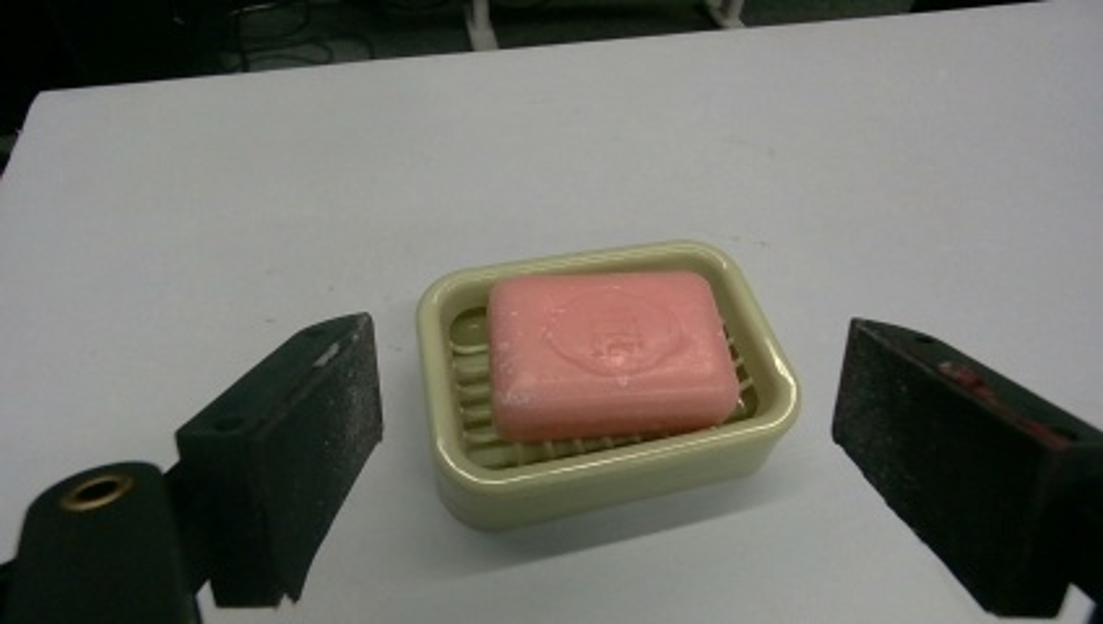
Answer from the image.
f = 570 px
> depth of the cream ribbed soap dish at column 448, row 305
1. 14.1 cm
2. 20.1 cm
2
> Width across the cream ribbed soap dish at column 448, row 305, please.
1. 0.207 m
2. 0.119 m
2
